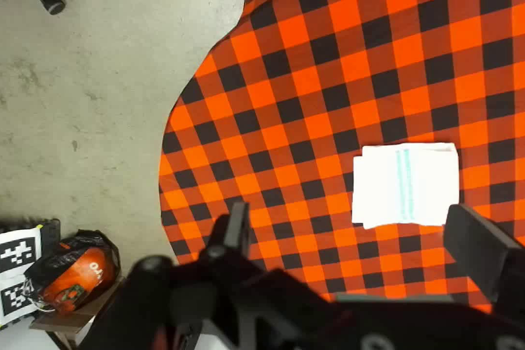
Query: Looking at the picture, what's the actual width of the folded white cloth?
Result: 17.5 centimetres
